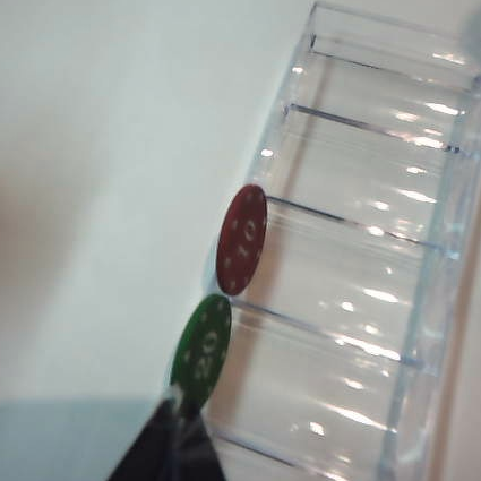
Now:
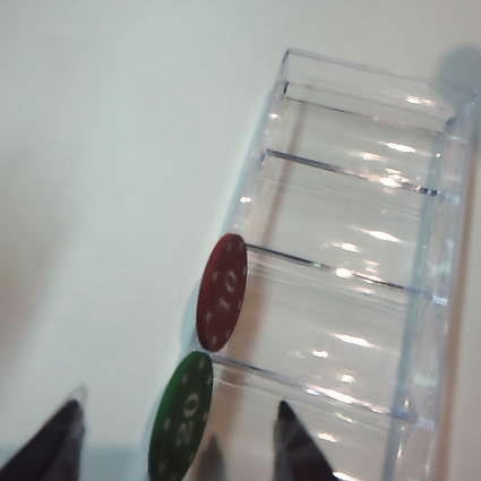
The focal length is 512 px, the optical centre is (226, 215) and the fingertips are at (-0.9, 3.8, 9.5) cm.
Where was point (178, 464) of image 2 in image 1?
[197, 393]
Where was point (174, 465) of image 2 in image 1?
[193, 394]
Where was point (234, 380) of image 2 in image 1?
[252, 324]
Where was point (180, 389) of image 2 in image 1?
[200, 327]
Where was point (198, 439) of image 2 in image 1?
[216, 374]
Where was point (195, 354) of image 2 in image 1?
[214, 297]
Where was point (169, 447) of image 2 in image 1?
[188, 378]
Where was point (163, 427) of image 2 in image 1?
[183, 358]
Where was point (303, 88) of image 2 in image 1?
[331, 43]
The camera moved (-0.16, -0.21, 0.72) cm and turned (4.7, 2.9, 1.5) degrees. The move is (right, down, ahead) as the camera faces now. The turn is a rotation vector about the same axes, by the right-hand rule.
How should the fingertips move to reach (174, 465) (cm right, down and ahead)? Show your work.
Match in image 1: (193, 394)
Lens distortion: small
Without the rotation = (193, 394) rotated by (-4.7, -2.9, -1.5) degrees = (171, 445)
Disparity in y = 445 - 465 = -20 px
Pixels from centre = 445 - 215 = 230 px
Depth = (focal length · move down - pixels from centre · move ahead) / disparity = (512 · (-0.21) - 230 · 0.72) / (-20) = (-107.52 - 165.6) / (-20) = -273.12 / (-20) = 13.7 cm
Right of the camera = (x - centre x) · depth / focal length = (174 - 226) · 13.7 / 512 = -1.4 cm
Down from the camera = (y - centre y) · depth / focal length = (465 - 215) · 13.7 / 512 = 6.7 cm
From the fingertips = (right, down, depth) - fingertips = (-1.4, 6.7, 13.7) - (-0.9, 3.8, 9.5) = (-0.5, 2.9, 4.2) cm
Between the fingers? no
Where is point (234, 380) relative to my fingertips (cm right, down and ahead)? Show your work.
Match in image 1: (252, 324)
Lens distortion: small
Without the rotation = (252, 324) rotated by (-4.7, -2.9, -1.5) degrees = (230, 368)
Disparity in y = 368 - 380 = -12 px
Pixels from centre = 368 - 215 = 153 px
Depth = (focal length · move down - pixels from centre · move ahead) / disparity = (512 · (-0.21) - 153 · 0.72) / (-12) = (-107.52 - 110.16) / (-12) = -217.68 / (-12) = 18.1 cm
Right of the camera = (x - centre x) · depth / focal length = (234 - 226) · 18.1 / 512 = 0.3 cm
Down from the camera = (y - centre y) · depth / focal length = (380 - 215) · 18.1 / 512 = 5.8 cm
From the fingertips = (right, down, depth) - fingertips = (0.3, 5.8, 18.1) - (-0.9, 3.8, 9.5) = (1.2, 2.0, 8.6) cm
Between the fingers? no
